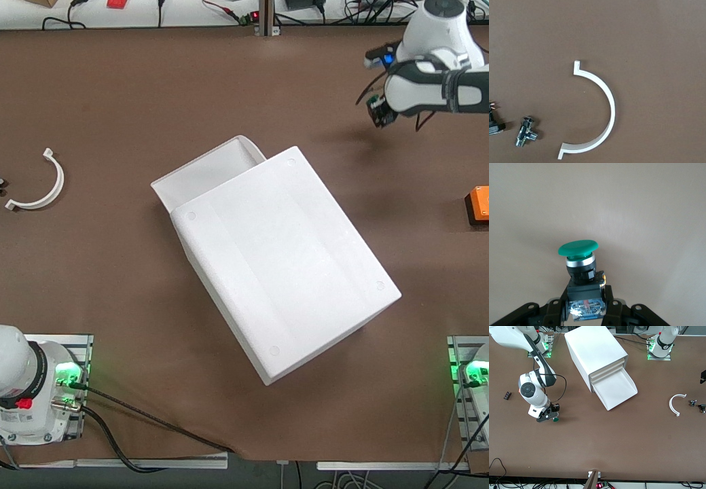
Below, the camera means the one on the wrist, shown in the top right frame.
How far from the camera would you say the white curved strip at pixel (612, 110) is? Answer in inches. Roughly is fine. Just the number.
22
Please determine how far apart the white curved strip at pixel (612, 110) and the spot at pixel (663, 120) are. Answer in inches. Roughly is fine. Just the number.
4
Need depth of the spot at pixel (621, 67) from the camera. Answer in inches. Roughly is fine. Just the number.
22
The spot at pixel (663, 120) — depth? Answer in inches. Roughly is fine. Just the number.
22
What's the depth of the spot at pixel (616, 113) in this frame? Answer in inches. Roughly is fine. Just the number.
23
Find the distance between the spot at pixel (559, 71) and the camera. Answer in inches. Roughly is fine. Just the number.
22
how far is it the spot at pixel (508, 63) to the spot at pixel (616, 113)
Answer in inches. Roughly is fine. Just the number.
9
